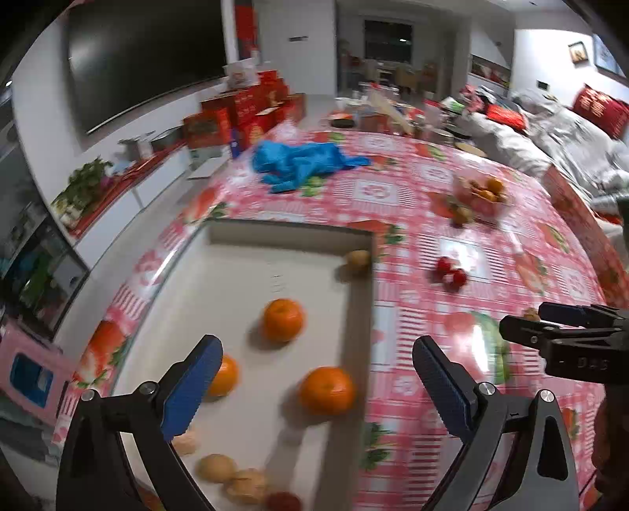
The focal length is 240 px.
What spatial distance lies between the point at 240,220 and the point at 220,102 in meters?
1.866

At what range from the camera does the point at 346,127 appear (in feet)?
2.416

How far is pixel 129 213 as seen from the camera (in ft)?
3.856

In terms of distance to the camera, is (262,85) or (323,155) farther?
(262,85)

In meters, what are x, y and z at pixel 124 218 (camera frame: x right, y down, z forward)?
(-1.200, -0.313, 1.144)

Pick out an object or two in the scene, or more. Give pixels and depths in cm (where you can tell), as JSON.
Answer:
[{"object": "small red fruit", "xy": [282, 502]}, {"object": "white tray", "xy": [236, 260], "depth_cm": 27.4}, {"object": "crumpled blue cloth", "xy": [307, 165], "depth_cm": 38.1}, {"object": "brownish round fruit", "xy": [359, 260], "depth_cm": 25.0}]

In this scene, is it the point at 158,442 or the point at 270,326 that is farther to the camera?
the point at 270,326

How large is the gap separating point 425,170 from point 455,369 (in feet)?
1.518

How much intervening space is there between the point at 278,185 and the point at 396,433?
1.203 feet

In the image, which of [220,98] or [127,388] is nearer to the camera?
[127,388]

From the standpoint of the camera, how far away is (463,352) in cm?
19.3

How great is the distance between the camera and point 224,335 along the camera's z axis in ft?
0.695

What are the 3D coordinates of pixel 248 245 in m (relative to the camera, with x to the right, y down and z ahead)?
(-0.084, -0.029, 0.290)

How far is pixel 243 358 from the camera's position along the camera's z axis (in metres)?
0.197

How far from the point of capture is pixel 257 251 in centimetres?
28.3

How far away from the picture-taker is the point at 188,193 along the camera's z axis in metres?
1.432

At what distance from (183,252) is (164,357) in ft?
0.390

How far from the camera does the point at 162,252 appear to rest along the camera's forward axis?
256 mm
